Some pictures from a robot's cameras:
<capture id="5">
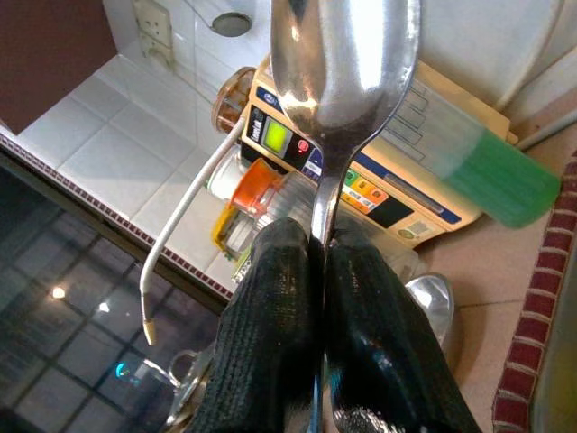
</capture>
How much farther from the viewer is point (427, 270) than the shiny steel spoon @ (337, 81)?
31.7 cm

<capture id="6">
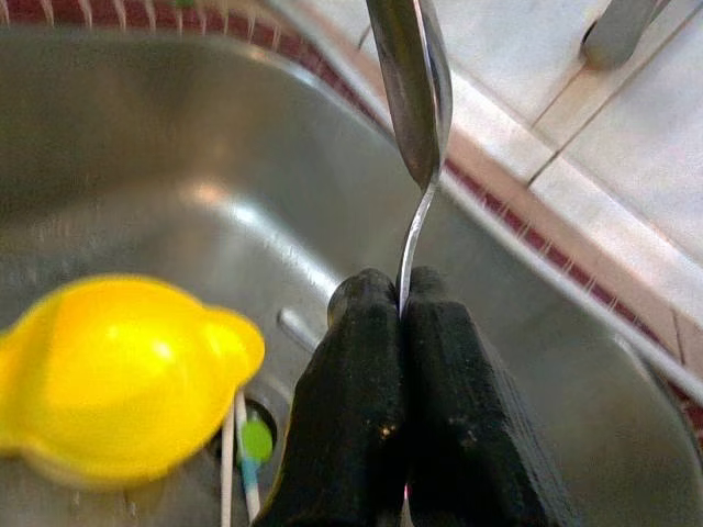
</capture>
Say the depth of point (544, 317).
30.2 cm

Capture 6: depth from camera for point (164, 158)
32.3 cm

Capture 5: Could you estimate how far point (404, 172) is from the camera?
35.5 cm

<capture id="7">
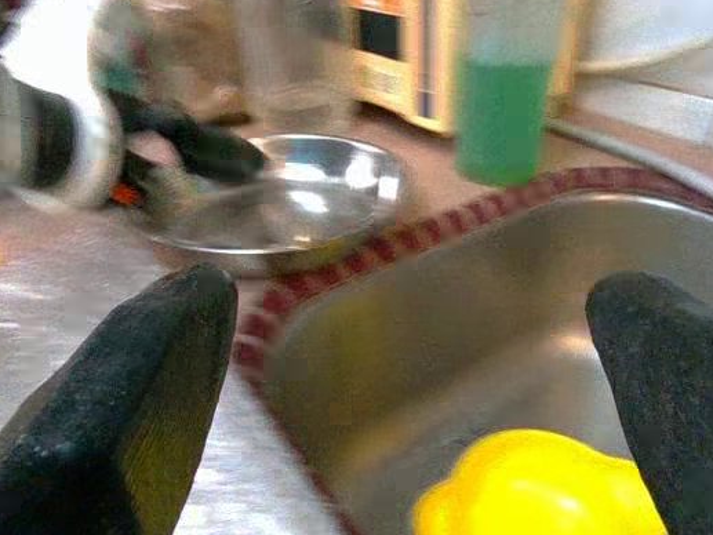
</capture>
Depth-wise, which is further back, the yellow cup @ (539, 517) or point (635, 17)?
point (635, 17)

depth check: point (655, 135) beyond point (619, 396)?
yes

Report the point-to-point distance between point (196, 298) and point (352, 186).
30.2 cm

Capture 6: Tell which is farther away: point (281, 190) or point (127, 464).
point (281, 190)

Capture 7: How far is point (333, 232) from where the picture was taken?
33.5 cm

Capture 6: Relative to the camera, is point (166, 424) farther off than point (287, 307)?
no

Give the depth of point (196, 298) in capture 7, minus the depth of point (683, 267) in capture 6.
-25.1 cm

